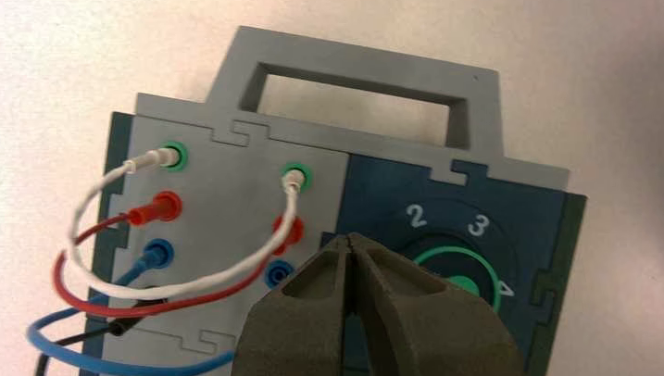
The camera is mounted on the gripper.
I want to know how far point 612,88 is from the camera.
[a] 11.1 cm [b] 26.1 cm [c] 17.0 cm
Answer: b
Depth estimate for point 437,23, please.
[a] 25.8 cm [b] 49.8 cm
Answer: a
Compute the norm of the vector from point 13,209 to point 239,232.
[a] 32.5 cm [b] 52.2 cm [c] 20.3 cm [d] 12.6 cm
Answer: c
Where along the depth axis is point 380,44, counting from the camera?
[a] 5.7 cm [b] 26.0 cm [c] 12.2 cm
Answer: b
